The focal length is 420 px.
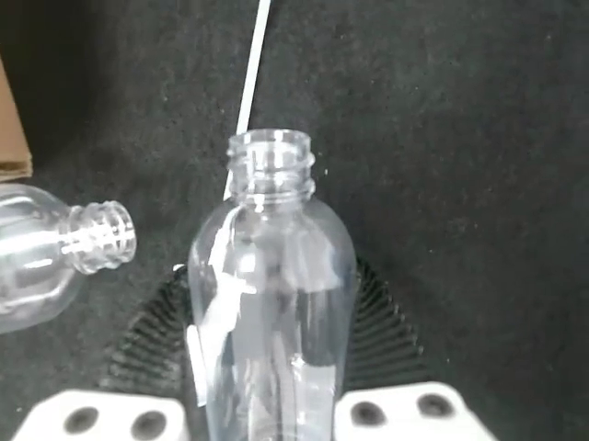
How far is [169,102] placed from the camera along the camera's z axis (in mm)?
136

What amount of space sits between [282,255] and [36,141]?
0.093 meters

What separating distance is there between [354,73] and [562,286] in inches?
3.99

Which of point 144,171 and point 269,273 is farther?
point 144,171

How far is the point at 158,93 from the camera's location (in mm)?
136

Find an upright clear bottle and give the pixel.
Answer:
[273, 221]

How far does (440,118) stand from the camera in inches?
5.37

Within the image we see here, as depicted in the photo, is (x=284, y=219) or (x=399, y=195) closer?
(x=284, y=219)

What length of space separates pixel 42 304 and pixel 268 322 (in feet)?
0.227

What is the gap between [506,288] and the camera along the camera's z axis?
144 millimetres

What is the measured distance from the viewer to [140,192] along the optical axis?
0.140m

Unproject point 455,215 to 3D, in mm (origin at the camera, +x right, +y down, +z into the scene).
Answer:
(56, 0, 141)

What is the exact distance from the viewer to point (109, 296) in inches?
5.72

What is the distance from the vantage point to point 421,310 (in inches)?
5.72

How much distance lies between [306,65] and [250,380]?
96 mm

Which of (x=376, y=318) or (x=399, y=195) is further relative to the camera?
(x=399, y=195)

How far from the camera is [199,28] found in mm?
133

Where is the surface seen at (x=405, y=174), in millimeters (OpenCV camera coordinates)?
(39, -14, 139)
